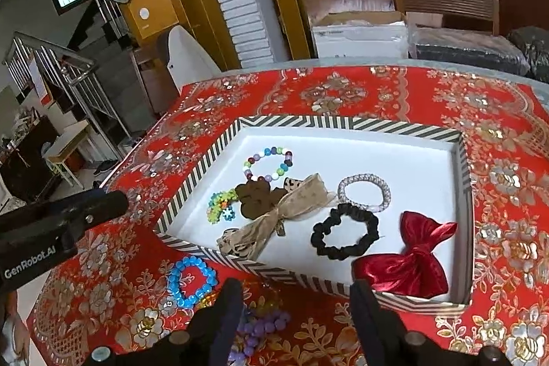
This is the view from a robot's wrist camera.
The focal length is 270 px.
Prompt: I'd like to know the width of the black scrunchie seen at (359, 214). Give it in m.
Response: 0.064 m

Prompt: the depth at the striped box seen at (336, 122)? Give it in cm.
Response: 34.8 cm

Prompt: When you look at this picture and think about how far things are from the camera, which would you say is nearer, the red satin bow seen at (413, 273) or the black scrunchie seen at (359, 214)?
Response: The red satin bow

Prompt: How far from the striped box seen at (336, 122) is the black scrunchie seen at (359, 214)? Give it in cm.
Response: 14.6 cm

